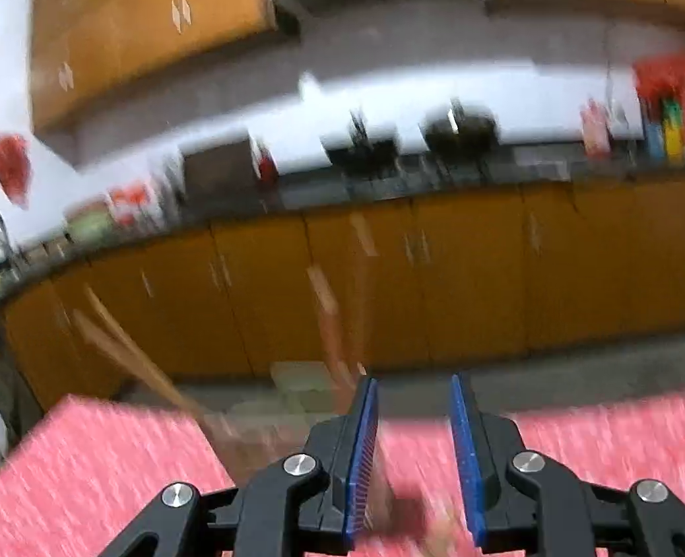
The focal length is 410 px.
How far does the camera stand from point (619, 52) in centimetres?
139.5

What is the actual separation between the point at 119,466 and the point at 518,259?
129.5cm

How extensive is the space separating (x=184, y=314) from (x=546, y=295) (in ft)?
4.768

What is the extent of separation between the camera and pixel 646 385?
113.1cm

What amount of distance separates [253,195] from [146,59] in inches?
33.52

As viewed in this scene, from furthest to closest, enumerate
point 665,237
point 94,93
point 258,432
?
point 94,93 > point 665,237 > point 258,432

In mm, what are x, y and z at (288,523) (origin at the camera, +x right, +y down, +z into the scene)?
(-11, 44, 64)

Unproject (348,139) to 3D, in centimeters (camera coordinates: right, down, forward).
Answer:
(1.0, -51.9, 147.1)

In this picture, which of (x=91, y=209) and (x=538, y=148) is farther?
(x=91, y=209)

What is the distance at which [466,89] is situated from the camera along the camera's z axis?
1641mm

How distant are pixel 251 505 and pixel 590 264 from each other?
1.494m

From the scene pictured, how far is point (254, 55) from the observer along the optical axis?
1773 mm

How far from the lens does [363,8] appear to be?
63.24 inches

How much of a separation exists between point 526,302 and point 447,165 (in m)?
0.600

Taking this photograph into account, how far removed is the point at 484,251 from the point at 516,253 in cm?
11.3

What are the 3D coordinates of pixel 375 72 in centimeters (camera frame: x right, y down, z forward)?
(11.9, -94.6, 170.2)

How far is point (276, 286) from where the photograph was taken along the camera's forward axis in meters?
1.522

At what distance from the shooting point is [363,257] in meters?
1.417

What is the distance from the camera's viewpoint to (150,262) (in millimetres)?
1601

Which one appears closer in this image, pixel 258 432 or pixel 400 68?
pixel 258 432

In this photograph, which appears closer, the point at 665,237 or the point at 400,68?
the point at 665,237

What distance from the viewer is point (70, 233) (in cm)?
196.5

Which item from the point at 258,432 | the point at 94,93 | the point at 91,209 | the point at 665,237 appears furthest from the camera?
the point at 91,209
